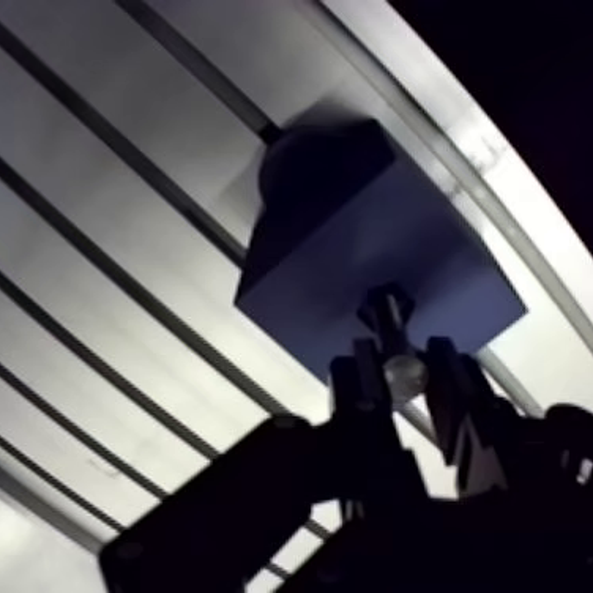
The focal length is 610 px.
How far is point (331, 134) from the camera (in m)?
0.24
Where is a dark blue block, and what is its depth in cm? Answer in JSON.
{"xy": [363, 229], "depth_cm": 19.2}
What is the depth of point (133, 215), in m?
0.27
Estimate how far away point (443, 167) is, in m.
0.25
